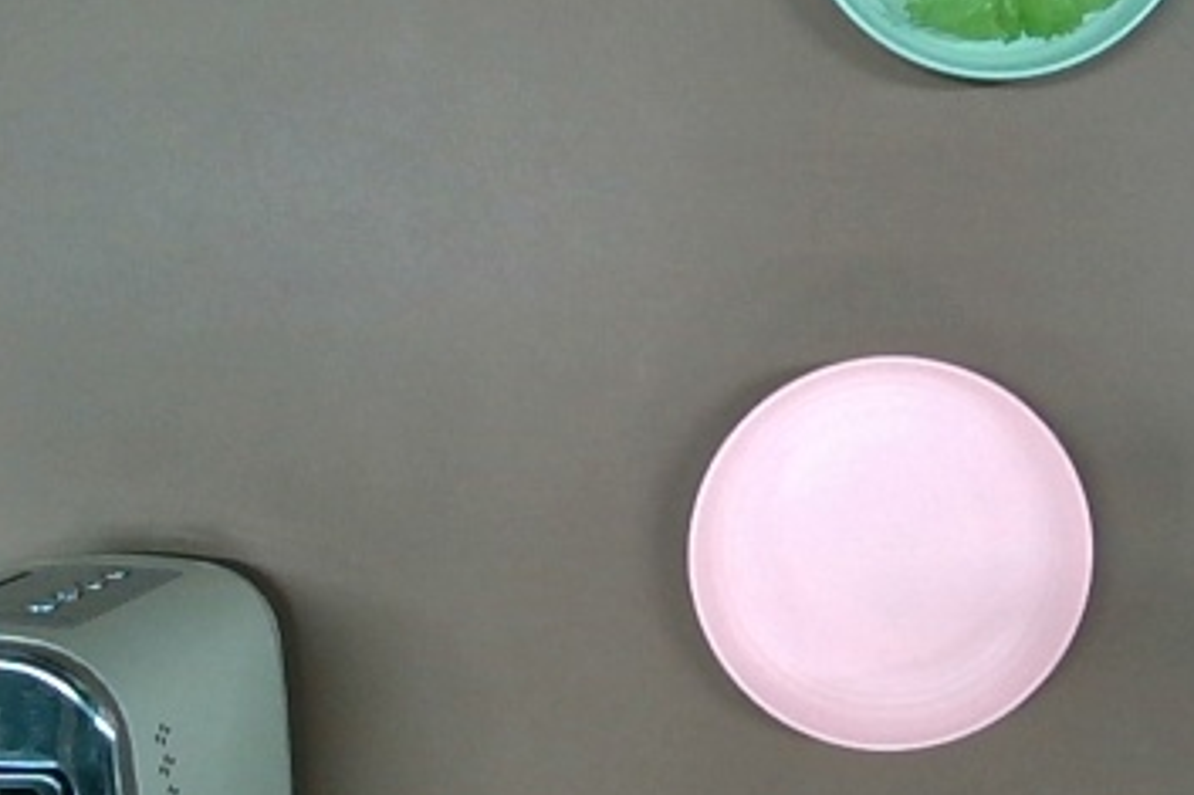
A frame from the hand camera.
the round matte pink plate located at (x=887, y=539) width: 20 centimetres
